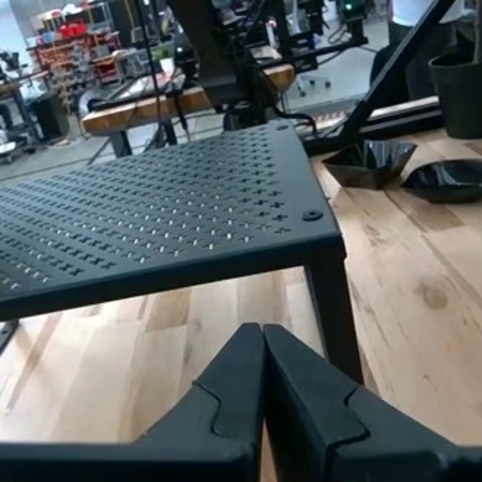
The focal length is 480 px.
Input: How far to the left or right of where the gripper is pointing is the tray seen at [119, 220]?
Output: left by 7.0 cm
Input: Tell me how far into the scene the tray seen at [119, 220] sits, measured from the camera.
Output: 26.5 cm
